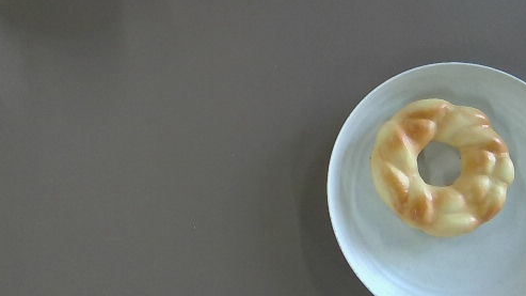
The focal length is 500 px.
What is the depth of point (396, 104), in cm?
39.3
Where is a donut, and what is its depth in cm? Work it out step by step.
Position in the image: (452, 209)
Edge pixels: (401, 110), (480, 224)
Span in the image = sqrt((480 - 401)**2 + (224 - 110)**2) = 139 px
True span ~ 10.0 cm
Distance = focal length * true span / span in the image = 500 * 10.0 / 139 = 36.0 cm
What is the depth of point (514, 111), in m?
0.390
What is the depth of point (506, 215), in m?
0.381
